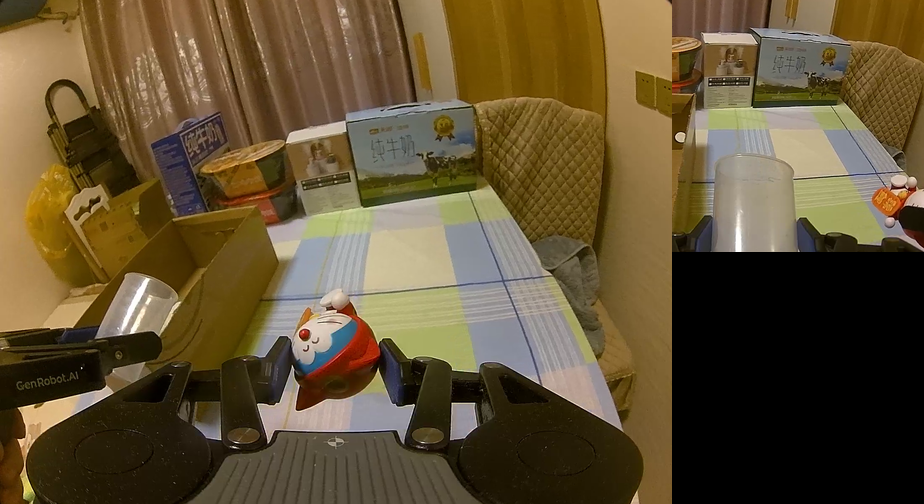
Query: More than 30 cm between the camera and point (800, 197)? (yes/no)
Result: yes
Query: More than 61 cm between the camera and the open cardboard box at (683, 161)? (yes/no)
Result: no
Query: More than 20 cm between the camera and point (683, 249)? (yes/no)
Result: no
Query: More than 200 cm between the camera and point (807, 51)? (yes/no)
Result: no
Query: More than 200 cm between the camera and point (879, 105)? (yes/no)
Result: no
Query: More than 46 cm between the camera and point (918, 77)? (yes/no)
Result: yes
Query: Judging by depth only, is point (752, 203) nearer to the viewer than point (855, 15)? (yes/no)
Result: yes
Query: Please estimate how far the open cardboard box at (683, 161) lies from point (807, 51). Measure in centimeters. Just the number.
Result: 48.6
